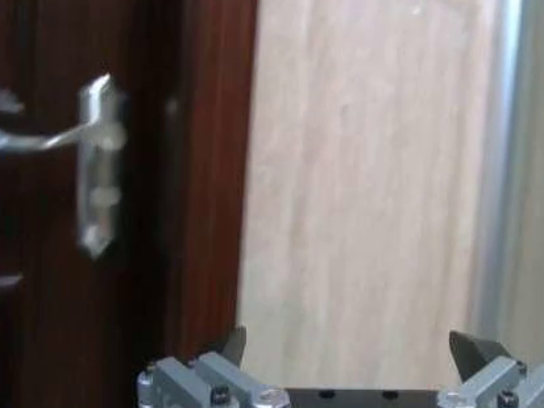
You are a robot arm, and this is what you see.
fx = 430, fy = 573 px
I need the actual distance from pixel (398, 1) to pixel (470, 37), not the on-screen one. About 18.7 cm, straight-line.
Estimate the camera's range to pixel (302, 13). Depth: 50.9 cm.
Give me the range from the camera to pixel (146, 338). Its depth is about 50.6 cm.
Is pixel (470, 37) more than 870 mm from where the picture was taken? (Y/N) N
